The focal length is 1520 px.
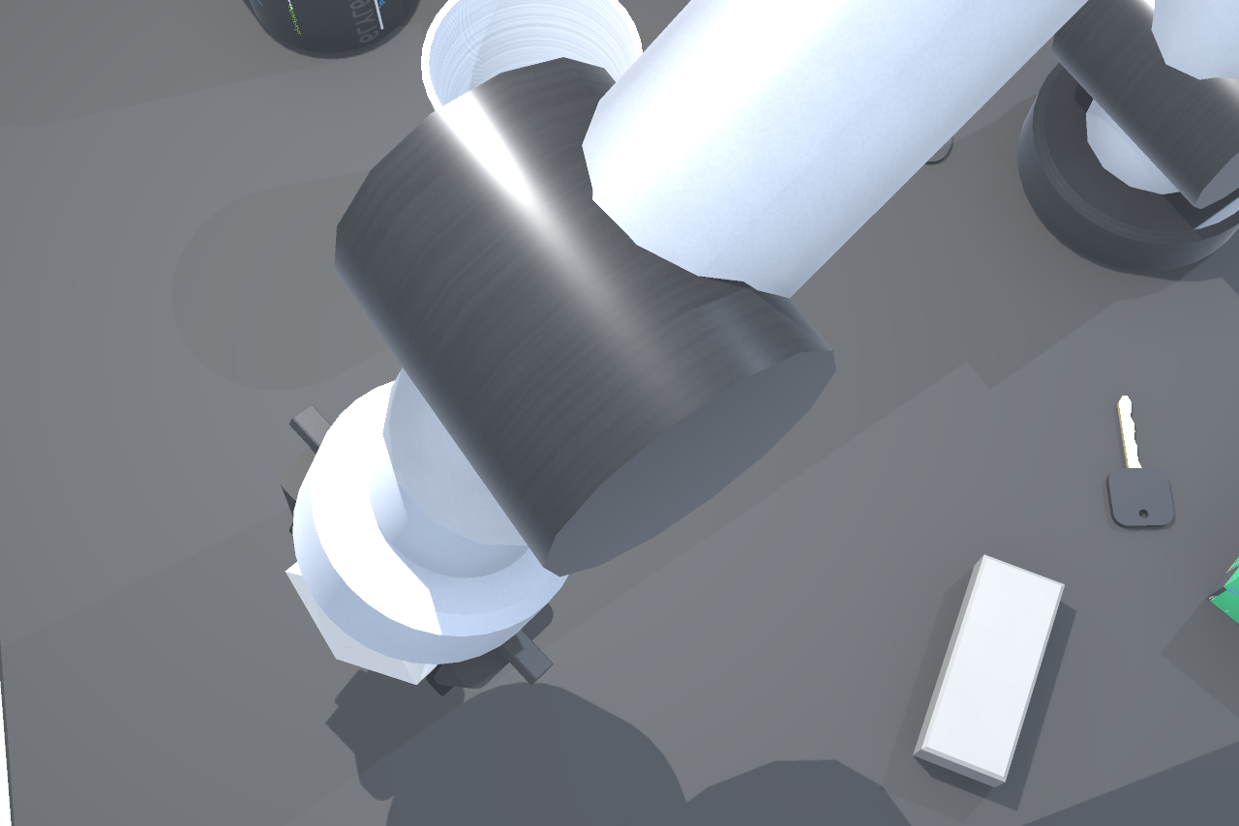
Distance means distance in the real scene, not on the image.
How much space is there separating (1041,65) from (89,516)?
19.03 inches

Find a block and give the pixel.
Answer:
[989, 671]

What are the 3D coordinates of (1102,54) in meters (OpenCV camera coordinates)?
(0.194, -0.144, 0.612)

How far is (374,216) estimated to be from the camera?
0.339 meters

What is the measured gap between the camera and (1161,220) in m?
0.660

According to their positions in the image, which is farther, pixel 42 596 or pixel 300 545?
pixel 42 596

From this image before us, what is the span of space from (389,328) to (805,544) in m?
0.332

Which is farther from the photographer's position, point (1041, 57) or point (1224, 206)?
point (1041, 57)

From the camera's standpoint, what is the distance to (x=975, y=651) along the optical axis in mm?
609

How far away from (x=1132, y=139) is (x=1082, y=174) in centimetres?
4.0

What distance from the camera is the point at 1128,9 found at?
59.8 centimetres

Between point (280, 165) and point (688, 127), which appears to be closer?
point (688, 127)

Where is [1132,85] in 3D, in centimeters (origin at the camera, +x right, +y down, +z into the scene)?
(20.5, -13.1, 60.7)

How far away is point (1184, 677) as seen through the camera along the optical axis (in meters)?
0.626

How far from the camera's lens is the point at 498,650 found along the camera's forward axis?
0.486m

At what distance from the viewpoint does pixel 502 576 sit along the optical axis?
44.8 centimetres

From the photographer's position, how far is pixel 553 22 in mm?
636

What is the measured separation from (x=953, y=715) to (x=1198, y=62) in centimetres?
26.9
